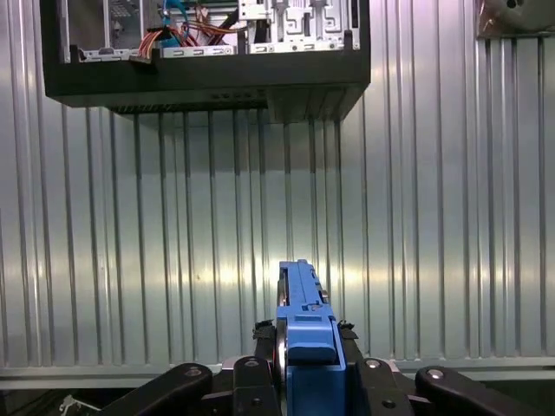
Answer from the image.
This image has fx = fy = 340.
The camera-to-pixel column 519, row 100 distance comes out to 52.7 centimetres.
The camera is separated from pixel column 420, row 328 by 53.6 centimetres.
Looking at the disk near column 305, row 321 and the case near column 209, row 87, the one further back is the case.
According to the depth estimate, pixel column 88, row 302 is 55.0 centimetres from the camera.
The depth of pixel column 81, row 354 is 55.2 centimetres.
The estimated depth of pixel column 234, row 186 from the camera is 54.0 centimetres.
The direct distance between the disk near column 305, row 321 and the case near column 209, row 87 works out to 31.2 centimetres.
